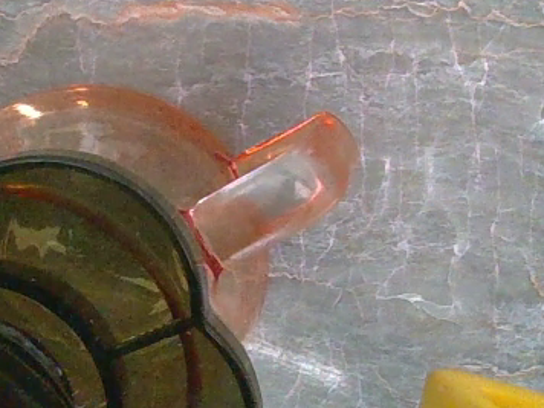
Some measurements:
The depth of the point at [301, 384] exceeds that of the orange translucent handled cup at pixel [269, 185] by 9 cm.
The camera is separated from the dark smoked plastic dripper at pixel [31, 271] by 10 cm.
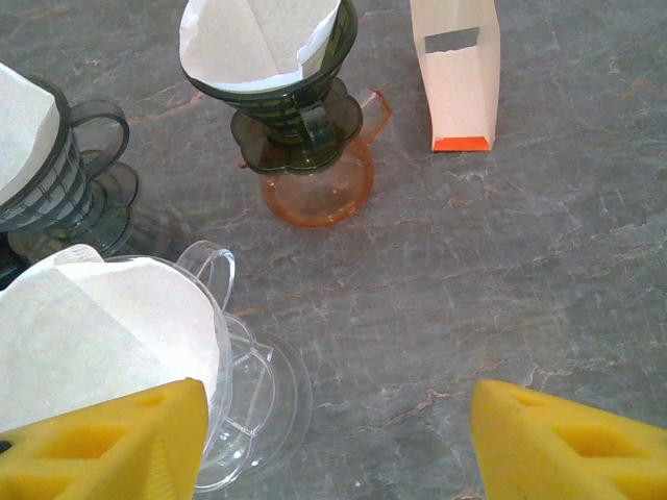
The depth of the dark dripper at pixel [287, 103] exceeds that of the coffee filter at pixel [103, 333] by 5 cm.
The camera is separated from the point at [576, 132] by 37 cm.
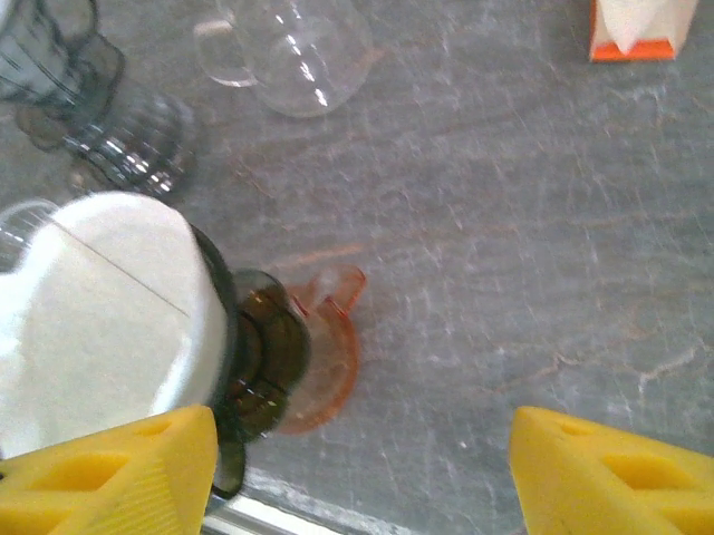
The depth of the point at [353, 32] exceeds that of the filter at pixel [99, 324] by 21 cm.
The camera is separated from the point at [27, 398] by 16 cm.
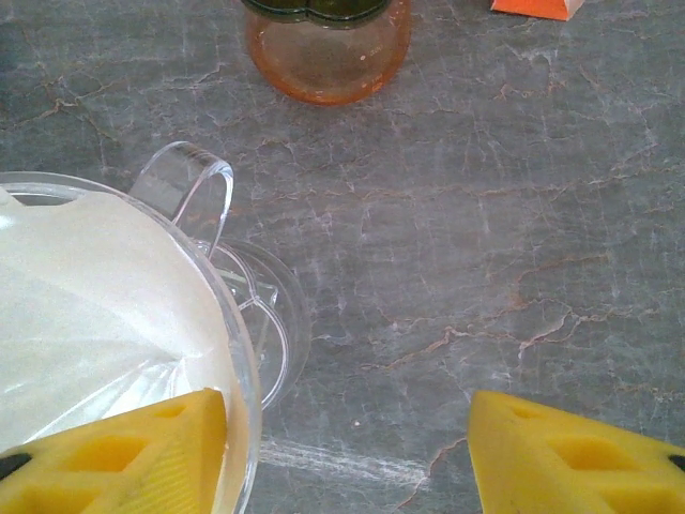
The camera is separated from the point at [506, 375] by 26 cm.
